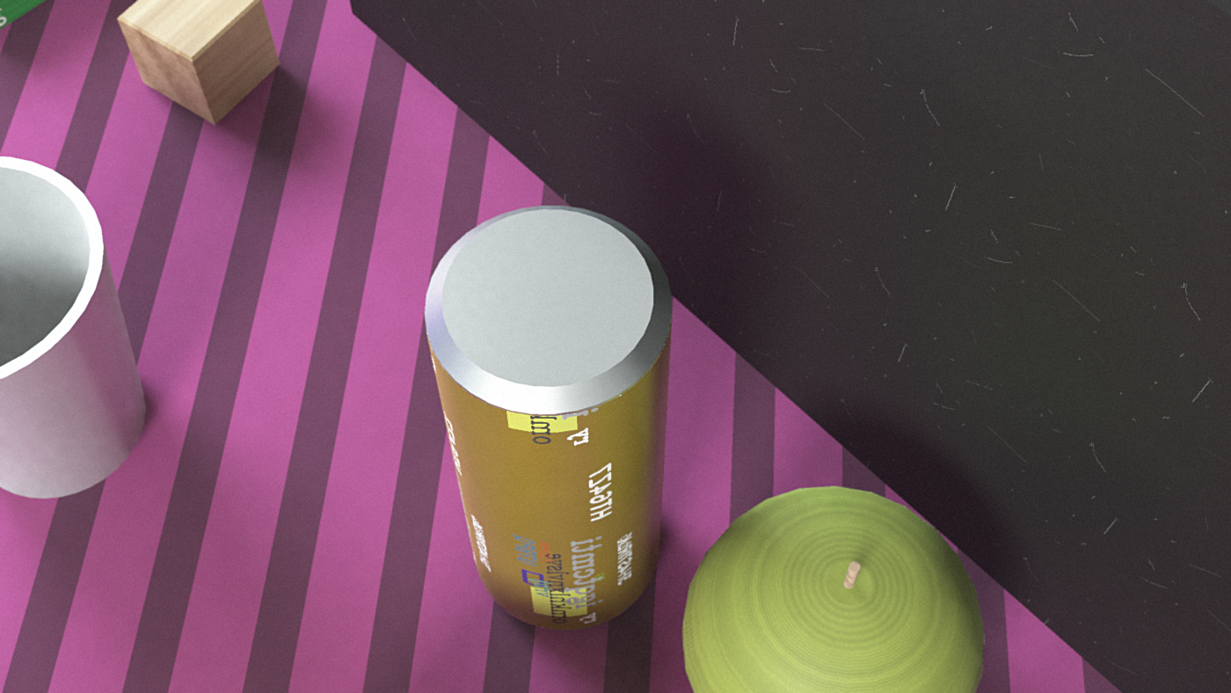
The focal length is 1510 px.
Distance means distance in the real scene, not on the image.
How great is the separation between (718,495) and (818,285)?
76 mm

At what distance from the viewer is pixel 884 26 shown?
31.4cm

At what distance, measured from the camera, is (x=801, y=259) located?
40.1cm

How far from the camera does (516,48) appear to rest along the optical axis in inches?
17.93

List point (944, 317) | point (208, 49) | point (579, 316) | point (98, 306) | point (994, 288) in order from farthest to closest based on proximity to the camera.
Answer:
point (208, 49) → point (98, 306) → point (944, 317) → point (994, 288) → point (579, 316)

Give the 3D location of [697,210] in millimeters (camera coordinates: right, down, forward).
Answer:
(23, -39, 429)

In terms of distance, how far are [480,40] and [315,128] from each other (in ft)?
0.253

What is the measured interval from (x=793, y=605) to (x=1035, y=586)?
9.4cm

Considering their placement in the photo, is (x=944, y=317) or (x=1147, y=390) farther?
(x=944, y=317)

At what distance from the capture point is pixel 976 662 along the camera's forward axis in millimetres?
364

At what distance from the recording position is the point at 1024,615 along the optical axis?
1.389 feet

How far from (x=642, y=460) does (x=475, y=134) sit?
199 mm

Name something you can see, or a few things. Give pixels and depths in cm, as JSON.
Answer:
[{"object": "cube", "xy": [200, 50], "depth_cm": 48.9}]

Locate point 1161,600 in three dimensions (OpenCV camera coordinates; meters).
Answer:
(0.133, 0.062, 0.368)

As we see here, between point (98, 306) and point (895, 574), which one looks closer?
point (895, 574)

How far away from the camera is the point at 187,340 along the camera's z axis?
1.544ft

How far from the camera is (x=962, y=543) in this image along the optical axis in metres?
0.430

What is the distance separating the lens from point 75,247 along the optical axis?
0.419 meters
